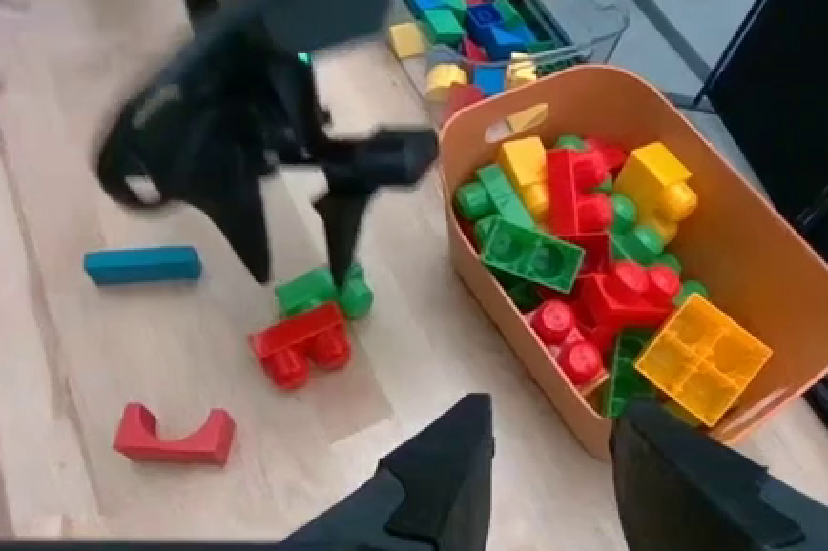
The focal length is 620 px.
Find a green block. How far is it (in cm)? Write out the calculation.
Pixel: (527, 254)
Edge pixels: (488, 240), (577, 273)
Size in pixels = sqrt((577 - 488)^2 + (273 - 240)^2) = 95 px
True size ≈ 6.5 cm
Depth = focal length * true size / size in pixels = 620 * 6.5 / 95 = 42.4 cm
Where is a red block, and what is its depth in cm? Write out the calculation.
Pixel: (308, 340)
Edge pixels: (263, 366), (344, 330)
Size in pixels = sqrt((344 - 263)^2 + (366 - 330)^2) = 89 px
True size ≈ 5.8 cm
Depth = focal length * true size / size in pixels = 620 * 5.8 / 89 = 40.4 cm
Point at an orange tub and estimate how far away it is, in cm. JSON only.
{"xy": [739, 250], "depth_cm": 45.4}
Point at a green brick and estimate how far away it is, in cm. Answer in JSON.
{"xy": [443, 27], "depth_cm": 58.2}
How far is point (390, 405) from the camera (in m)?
0.44
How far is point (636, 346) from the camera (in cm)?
44.6
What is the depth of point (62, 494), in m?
0.38
